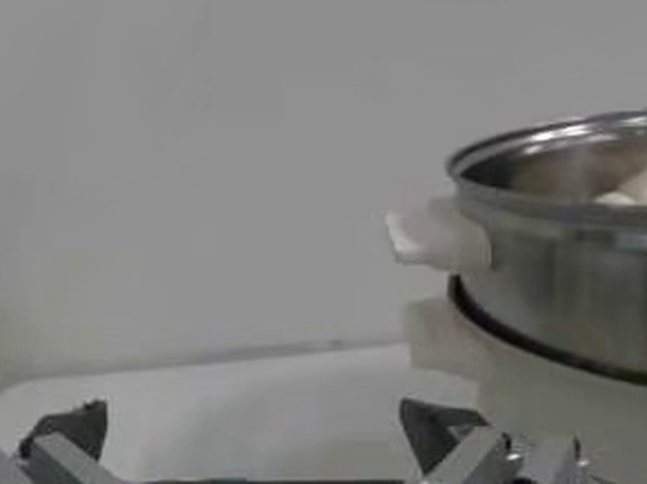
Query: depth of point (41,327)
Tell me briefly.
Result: 0.722 metres.
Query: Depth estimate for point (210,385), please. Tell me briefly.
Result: Its depth is about 0.675 metres.
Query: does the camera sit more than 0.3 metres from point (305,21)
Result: Yes
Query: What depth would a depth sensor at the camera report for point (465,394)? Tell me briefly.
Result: It's 0.629 metres away.
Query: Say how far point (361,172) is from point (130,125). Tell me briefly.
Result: Roughly 0.222 metres in a straight line.
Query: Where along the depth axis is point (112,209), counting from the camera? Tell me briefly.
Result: The depth is 0.694 metres.
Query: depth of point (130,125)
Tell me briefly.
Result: Roughly 0.674 metres.
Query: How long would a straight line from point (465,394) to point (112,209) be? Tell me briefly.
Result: That's roughly 0.365 metres.
